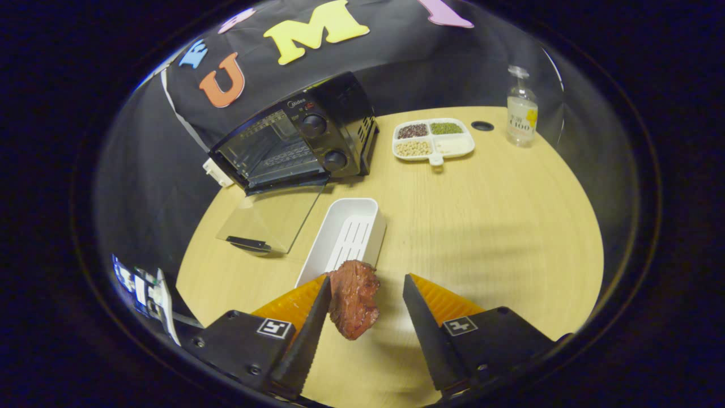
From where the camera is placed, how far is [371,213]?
0.828 ft

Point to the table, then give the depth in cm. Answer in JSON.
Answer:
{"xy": [481, 226], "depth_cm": 20.0}

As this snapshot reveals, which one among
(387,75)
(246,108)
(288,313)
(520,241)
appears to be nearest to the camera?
(288,313)

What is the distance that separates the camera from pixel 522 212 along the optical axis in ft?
0.61

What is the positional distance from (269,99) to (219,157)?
1.422 ft

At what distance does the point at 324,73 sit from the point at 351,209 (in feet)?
1.95

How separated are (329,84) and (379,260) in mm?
319

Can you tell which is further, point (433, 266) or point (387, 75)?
point (387, 75)

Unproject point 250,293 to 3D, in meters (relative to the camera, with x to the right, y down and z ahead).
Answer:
(-0.207, 0.176, 0.234)

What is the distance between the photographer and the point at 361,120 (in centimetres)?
33.6

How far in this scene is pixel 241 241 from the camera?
0.816ft

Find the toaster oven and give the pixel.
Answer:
[300, 141]

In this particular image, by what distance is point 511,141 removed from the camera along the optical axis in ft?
0.89

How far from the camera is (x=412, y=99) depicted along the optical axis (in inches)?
20.22

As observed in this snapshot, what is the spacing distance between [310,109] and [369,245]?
218mm

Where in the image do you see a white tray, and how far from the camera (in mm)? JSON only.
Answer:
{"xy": [345, 238], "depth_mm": 247}

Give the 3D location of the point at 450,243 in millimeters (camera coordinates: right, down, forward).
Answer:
(100, 52, 201)

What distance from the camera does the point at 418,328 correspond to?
84 mm

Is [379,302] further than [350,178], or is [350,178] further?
[350,178]

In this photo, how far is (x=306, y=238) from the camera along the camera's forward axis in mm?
292
